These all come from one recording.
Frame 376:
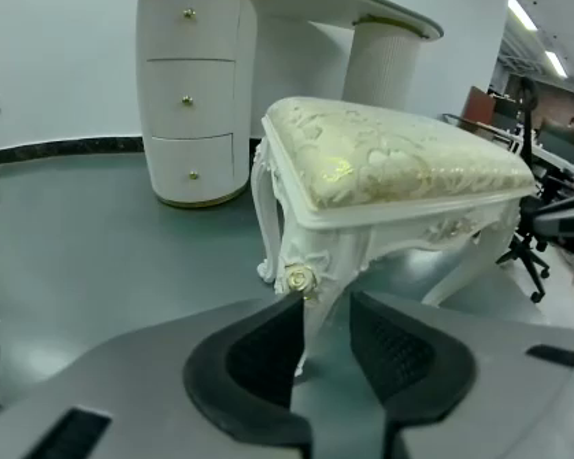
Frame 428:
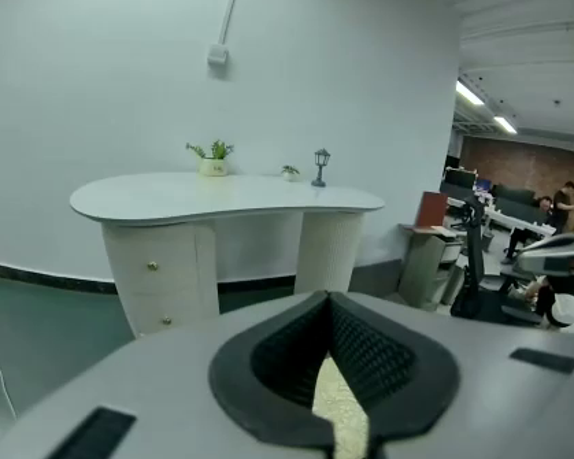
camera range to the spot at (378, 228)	1.561 meters
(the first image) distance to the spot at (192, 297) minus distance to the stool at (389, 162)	0.367 meters
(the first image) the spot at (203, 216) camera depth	0.681 meters
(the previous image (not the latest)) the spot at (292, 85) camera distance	0.902 meters
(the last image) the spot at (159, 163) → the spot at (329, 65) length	1.073 meters
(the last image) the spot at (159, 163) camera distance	0.929 meters
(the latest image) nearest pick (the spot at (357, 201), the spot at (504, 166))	The spot at (357, 201)
